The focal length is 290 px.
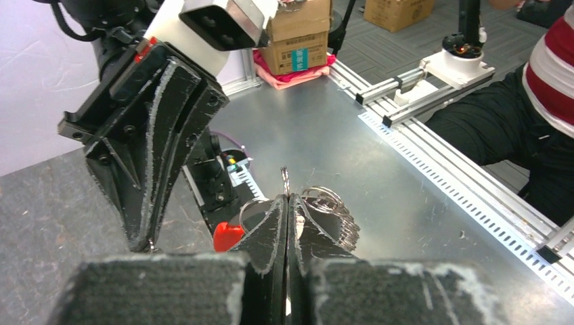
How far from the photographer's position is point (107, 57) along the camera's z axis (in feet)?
0.730

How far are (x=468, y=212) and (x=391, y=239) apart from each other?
178 mm

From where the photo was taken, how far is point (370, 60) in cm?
247.3

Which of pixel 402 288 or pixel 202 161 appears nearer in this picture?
pixel 402 288

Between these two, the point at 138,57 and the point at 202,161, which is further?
the point at 202,161

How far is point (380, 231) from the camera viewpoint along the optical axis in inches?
22.58

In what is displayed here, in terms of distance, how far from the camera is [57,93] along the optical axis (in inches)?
26.69

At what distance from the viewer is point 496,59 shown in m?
2.520

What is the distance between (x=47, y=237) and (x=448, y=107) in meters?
0.997

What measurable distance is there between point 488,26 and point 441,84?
2.800 metres

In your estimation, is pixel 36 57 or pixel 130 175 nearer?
pixel 130 175

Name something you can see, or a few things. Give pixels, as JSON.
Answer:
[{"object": "tag", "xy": [227, 235]}, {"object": "rings", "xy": [332, 210]}]

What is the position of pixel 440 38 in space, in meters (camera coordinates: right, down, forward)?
(1.386, -1.167, 2.706)

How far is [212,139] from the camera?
1.870ft

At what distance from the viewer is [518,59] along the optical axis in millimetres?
2501

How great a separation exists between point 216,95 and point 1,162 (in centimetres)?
82.1

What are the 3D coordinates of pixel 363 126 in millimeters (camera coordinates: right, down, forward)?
(189, -97, 768)

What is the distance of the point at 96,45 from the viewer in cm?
24.1
